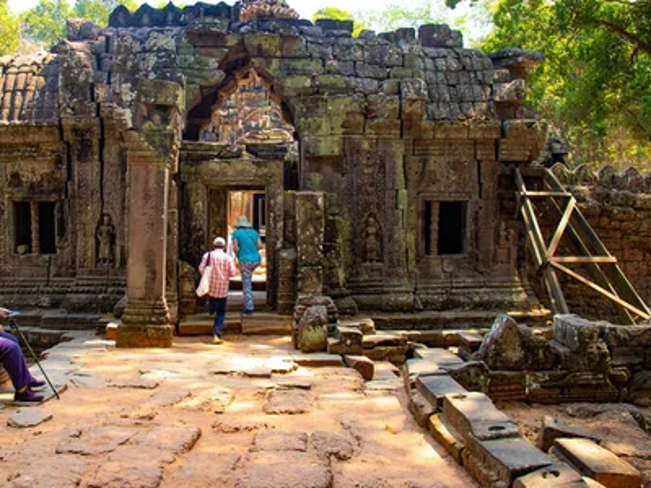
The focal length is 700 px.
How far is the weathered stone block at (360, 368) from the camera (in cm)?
790.2
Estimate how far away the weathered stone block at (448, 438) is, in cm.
527.1
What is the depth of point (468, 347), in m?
8.062
